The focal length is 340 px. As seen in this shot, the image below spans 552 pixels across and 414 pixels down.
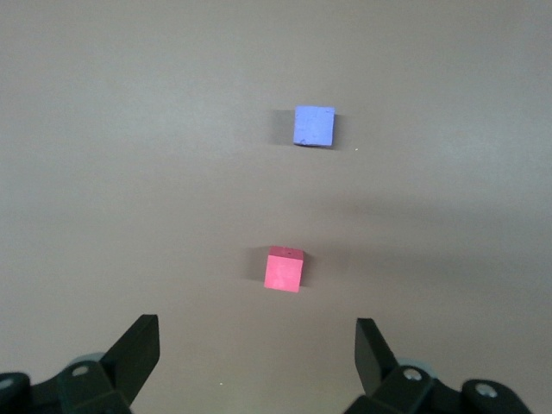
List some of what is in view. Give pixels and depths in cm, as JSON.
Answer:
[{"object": "small purple-blue matte foam cube", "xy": [314, 127], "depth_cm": 53.1}, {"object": "small pinkish-red matte foam cube", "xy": [283, 268], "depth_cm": 57.1}]

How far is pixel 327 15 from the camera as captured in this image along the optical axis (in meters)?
0.556

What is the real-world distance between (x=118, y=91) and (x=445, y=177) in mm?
601

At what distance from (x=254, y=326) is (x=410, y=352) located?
1.007ft

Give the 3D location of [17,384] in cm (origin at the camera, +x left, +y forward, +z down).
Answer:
(7.6, 9.6, 5.0)

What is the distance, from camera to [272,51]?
0.570 metres

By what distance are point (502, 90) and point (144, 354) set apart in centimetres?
66.2

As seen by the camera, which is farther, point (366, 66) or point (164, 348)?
point (164, 348)

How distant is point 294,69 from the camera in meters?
0.573

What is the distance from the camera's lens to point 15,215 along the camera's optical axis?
63.9cm

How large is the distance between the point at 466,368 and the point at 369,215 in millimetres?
361

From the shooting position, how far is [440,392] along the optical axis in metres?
0.103

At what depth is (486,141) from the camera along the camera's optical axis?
0.575 m

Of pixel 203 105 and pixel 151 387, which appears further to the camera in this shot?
pixel 151 387

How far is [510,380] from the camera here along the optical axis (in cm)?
64.2

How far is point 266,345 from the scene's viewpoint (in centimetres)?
65.7

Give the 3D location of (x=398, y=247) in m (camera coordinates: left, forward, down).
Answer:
(-0.221, 0.613, 0.069)

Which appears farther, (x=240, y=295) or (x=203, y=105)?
(x=240, y=295)
